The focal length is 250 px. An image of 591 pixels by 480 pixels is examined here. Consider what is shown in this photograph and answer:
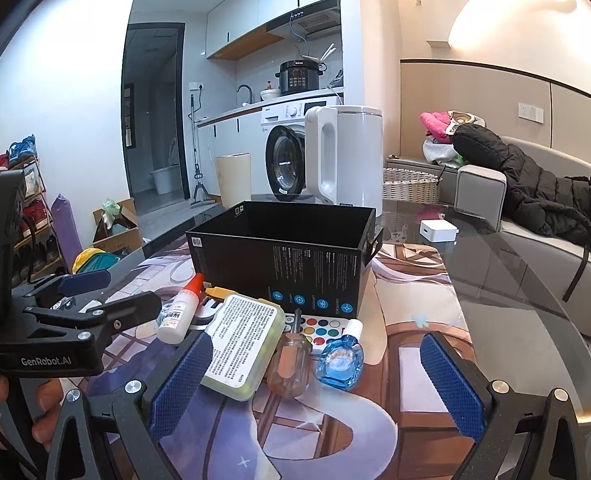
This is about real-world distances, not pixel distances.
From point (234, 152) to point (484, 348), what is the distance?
7.079 ft

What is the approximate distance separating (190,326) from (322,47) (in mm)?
2108

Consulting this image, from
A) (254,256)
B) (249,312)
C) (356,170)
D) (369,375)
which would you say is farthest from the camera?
(356,170)

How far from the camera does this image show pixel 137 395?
5.6cm

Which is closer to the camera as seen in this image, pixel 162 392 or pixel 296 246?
pixel 162 392

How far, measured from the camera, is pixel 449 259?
31.2 centimetres

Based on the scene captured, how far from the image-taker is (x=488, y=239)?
37.9 centimetres

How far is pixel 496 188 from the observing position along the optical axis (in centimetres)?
63.3

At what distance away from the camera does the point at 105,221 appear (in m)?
1.22

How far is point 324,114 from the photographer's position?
1.268 feet

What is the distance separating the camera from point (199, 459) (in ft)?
0.32

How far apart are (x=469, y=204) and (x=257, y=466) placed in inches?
36.41

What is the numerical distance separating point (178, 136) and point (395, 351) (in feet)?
9.11

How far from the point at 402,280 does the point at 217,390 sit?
8.80 inches

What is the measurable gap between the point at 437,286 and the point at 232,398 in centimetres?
23.8

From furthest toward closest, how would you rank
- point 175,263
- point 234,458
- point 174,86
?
point 174,86
point 175,263
point 234,458

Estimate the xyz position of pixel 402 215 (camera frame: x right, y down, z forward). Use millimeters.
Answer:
(224, -55, 500)

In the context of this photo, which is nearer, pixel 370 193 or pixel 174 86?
pixel 370 193

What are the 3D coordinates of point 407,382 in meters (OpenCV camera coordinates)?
(0.078, 0.100, 0.145)

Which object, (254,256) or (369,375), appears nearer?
(369,375)

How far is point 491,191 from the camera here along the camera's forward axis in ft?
2.13

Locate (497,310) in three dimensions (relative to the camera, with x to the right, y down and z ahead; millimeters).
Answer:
(218, 72, 201)

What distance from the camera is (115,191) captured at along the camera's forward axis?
1.43 meters
